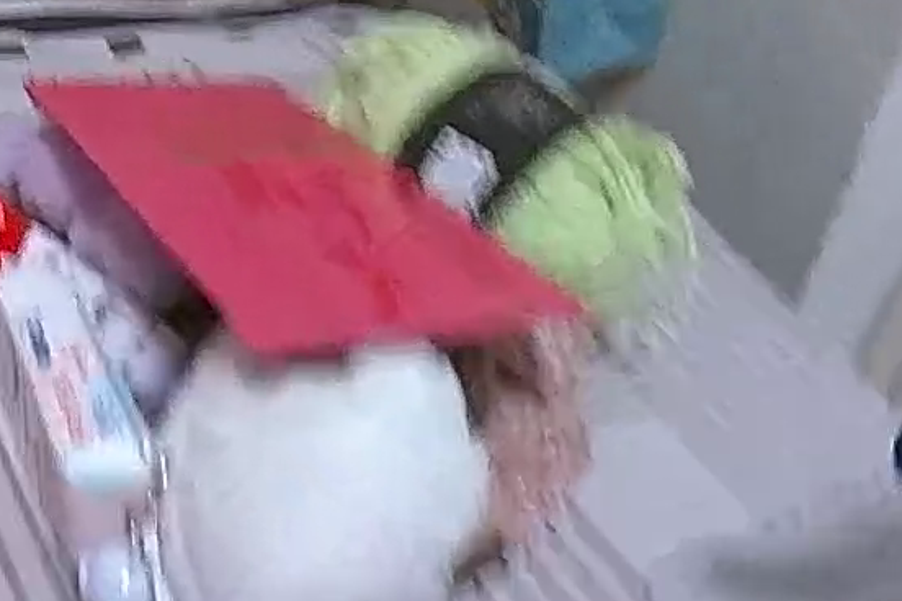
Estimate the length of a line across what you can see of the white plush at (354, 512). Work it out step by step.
Physical size ≈ 7.0 cm
Edges: (163, 507), (485, 517)
Size in pixels = √((485 - 163)² + (517 - 507)²) = 322 px
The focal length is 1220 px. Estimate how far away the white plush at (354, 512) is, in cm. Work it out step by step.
Distance = focal length · physical size / size in pixels = 1220 · 7.0 / 322 = 26.5 cm
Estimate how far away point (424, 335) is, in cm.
26.3
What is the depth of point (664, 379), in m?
0.387
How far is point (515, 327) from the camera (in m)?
0.277
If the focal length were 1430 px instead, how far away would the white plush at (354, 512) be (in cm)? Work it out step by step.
Distance = focal length · physical size / size in pixels = 1430 · 7.0 / 322 = 31.1 cm
